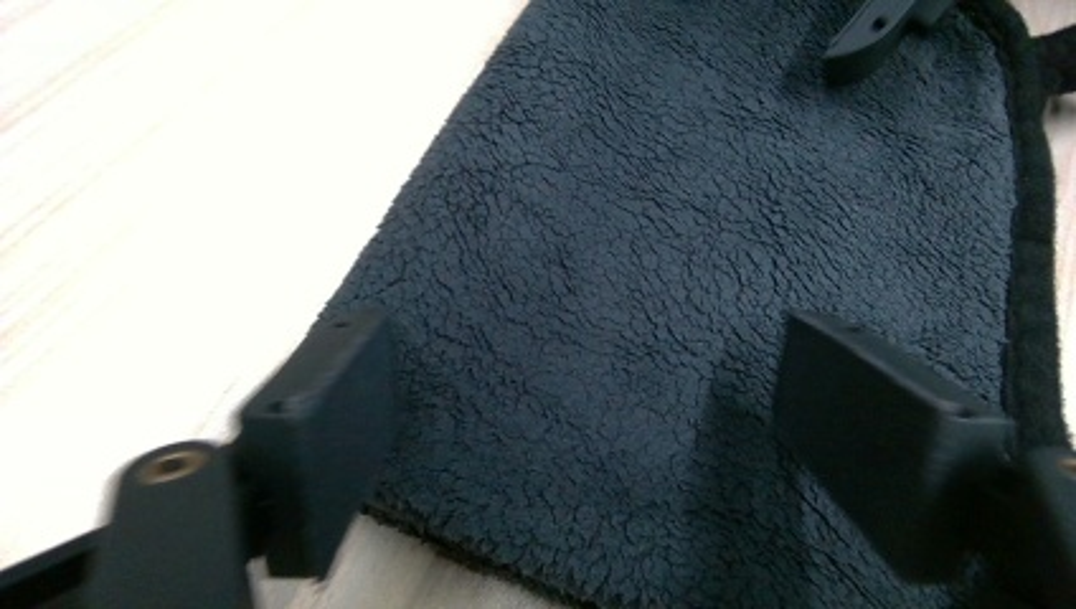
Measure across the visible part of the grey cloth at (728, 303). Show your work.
Actual size: about 15.0 cm
Edge pixels: (331, 303), (1006, 303)
Apparent size = 1006 - 331 = 675 px
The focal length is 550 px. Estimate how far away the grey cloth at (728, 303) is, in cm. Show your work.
Distance from the camera = focal length * actual size / apparent size = 550 * 15.0 / 675 = 12.2 cm
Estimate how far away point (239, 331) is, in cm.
12.0
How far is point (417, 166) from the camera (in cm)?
13.3
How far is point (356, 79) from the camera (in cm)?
15.7
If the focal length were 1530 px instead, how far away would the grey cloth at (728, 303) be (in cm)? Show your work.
Distance from the camera = focal length * actual size / apparent size = 1530 * 15.0 / 675 = 34.0 cm
